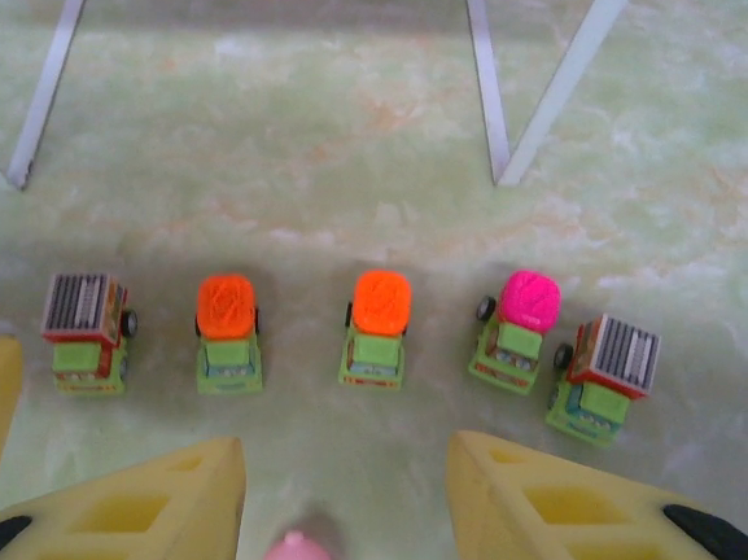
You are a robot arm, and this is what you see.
Operator: Length of the pink-topped car at column 507, row 351? Tell me briefly.
Robot: Estimated 0.056 m.
Operator: What distance separates the pink pig at column 297, row 552 from the camera? Tell me briefly.
Robot: Somewhere near 0.195 m.
